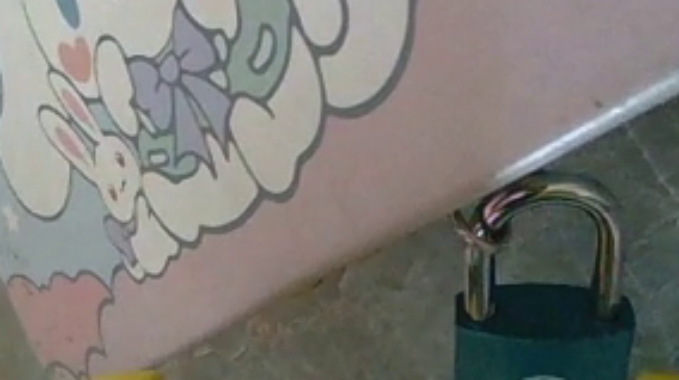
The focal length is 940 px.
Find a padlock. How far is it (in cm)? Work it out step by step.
Location: (541, 350)
Edges: (456, 313), (631, 315)
Apparent size = sqrt((631 - 456)**2 + (315 - 313)**2) = 175 px
Real size ~ 2.4 cm
Distance = focal length * real size / apparent size = 940 * 2.4 / 175 = 12.9 cm
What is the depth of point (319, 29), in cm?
8.2
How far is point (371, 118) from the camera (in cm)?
8.1
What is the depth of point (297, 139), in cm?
8.9
